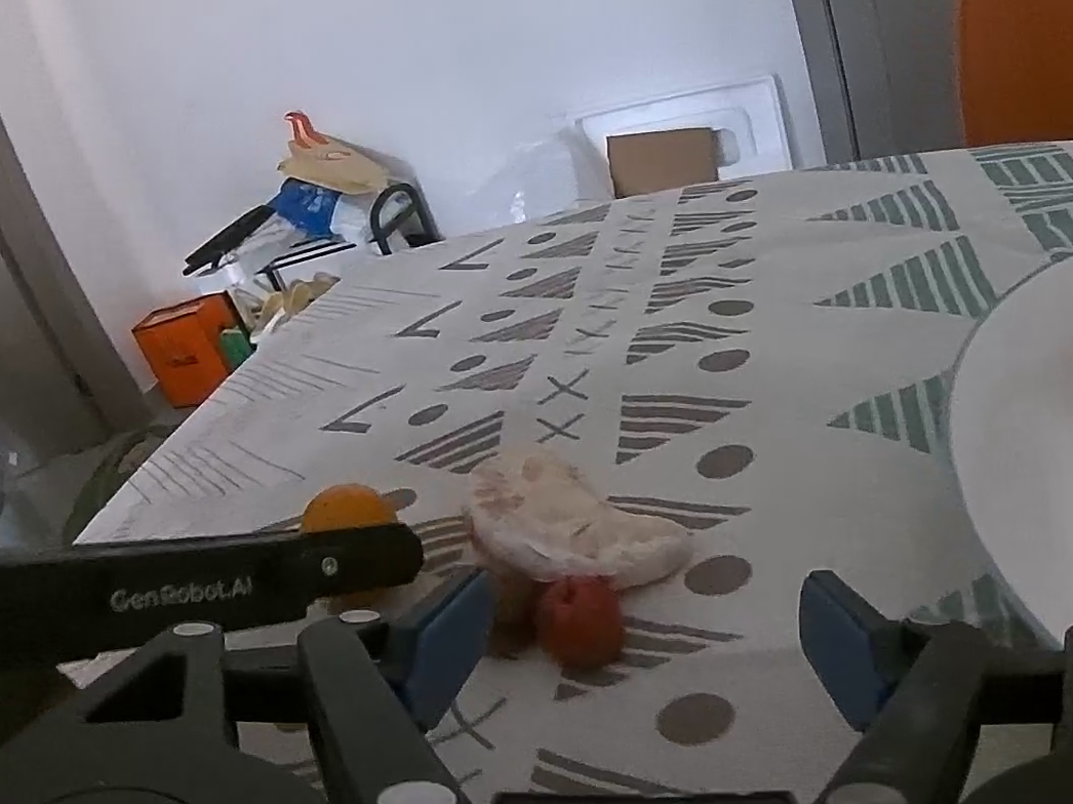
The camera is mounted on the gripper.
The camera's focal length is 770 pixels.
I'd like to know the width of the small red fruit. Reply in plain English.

About 2.3 cm, judging by the image.

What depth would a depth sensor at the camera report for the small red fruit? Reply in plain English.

Close to 19.1 cm.

